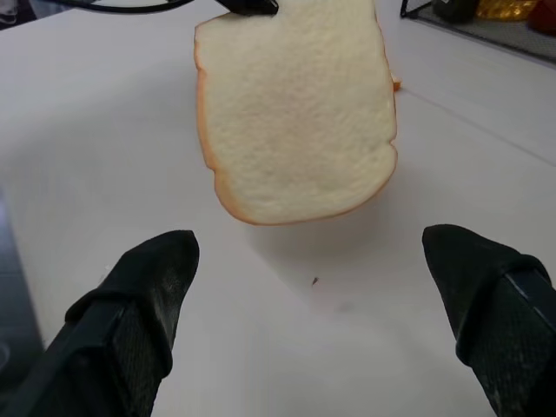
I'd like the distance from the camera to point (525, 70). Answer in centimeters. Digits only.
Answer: 37.7
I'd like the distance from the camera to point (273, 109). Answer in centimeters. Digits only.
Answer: 18.5
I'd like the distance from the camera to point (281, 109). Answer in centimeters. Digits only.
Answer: 18.4
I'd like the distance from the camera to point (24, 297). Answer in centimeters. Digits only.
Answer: 24.6
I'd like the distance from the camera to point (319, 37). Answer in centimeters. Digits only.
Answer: 18.5
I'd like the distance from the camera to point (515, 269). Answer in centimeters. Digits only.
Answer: 6.7
